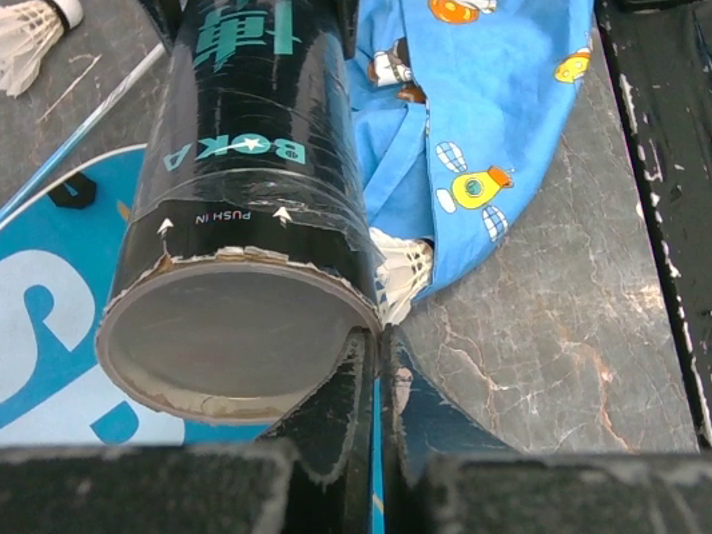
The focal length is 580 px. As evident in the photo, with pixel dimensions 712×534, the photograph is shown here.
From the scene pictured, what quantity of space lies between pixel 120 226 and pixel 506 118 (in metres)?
0.253

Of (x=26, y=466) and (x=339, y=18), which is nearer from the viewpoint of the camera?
(x=26, y=466)

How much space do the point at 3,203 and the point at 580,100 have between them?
0.404 metres

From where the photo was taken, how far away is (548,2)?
1.251ft

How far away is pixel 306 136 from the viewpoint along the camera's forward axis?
0.501ft

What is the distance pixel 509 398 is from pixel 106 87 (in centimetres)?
35.9

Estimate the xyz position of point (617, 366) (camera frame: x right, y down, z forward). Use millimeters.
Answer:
(153, 58, 329)

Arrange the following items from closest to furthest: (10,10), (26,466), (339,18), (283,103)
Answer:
(26,466) → (283,103) → (339,18) → (10,10)

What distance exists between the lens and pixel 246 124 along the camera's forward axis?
0.148 m

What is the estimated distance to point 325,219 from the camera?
135 millimetres

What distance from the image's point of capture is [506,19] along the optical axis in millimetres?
385

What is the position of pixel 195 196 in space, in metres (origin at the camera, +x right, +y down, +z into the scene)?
(-0.036, -0.016, 0.132)

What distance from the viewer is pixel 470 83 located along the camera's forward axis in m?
0.372

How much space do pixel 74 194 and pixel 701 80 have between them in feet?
1.383

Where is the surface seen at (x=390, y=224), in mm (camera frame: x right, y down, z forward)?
(22, -27, 364)

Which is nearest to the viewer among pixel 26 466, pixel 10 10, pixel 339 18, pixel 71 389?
pixel 26 466

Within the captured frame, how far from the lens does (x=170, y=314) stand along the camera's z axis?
0.143 meters

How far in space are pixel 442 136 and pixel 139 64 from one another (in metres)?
0.243

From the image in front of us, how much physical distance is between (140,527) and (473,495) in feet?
0.060

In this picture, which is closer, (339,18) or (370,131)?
(339,18)

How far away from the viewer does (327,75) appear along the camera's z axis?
0.183m

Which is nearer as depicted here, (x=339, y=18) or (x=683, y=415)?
(x=339, y=18)

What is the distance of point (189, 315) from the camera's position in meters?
0.146
